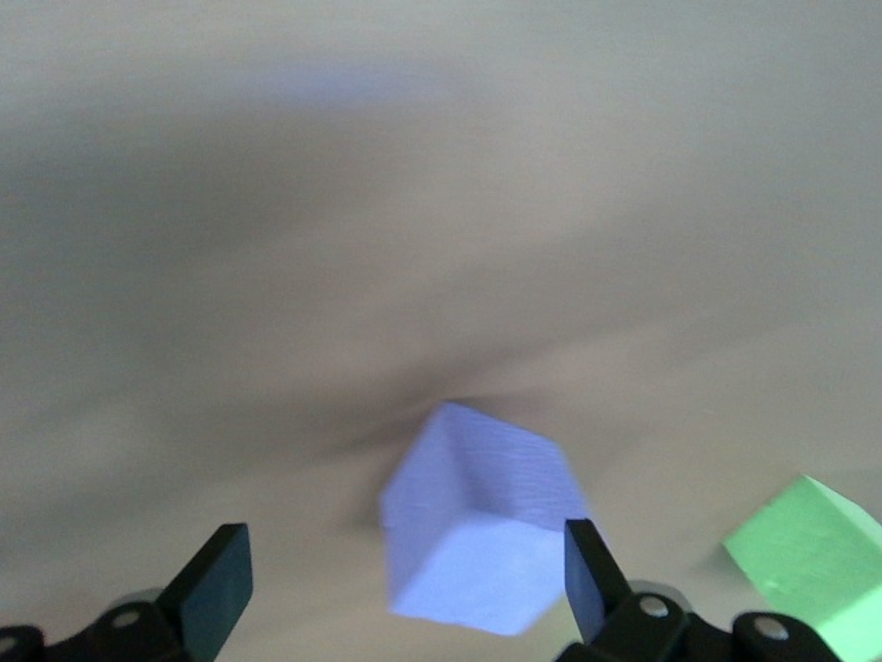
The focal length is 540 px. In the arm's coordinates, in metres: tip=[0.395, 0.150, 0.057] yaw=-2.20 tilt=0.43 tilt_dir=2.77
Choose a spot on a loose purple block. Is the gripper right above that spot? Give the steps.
Loose purple block: at (476, 531)
Where the gripper would land: (397, 400)
Offset right in the picture ≈ 0.023 m
Offset up in the picture ≈ -0.014 m
Picture right, in the arm's axes = (cos(yaw), sin(yaw)) = (cos(-2.20), sin(-2.20)) = (-0.589, -0.808)
Picture up, in the arm's axes = (-sin(yaw), cos(yaw)) = (0.808, -0.589)
Move = offset right × picture right + offset up × picture up = 0.023 × (-0.589, -0.808) + (-0.014) × (0.808, -0.589) = (-0.025, -0.010) m
New position = tip + move = (0.395, 0.150) + (-0.025, -0.010) = (0.370, 0.140) m
Distance to move = √((-0.025)² + (-0.010)²) = 0.027 m
Lined up (within 0.02 m)? 0.027 ≥ 0.02, so no
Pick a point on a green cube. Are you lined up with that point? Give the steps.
Green cube: at (815, 559)
Where the gripper would land: (397, 400)
Offset right in the picture ≈ 0.203 m
Offset up in the picture ≈ -0.100 m
Picture right, in the arm's axes = (cos(yaw), sin(yaw)) = (cos(-2.20), sin(-2.20)) = (-0.589, -0.808)
Picture up, in the arm's axes = (-sin(yaw), cos(yaw)) = (0.808, -0.589)
Move = offset right × picture right + offset up × picture up = 0.203 × (-0.589, -0.808) + (-0.100) × (0.808, -0.589) = (-0.200, -0.105) m
New position = tip + move = (0.395, 0.150) + (-0.200, -0.105) = (0.195, 0.045) m
Distance to move = √((-0.200)² + (-0.105)²) = 0.226 m
Lined up (within 0.02 m)? 0.226 ≥ 0.02, so no
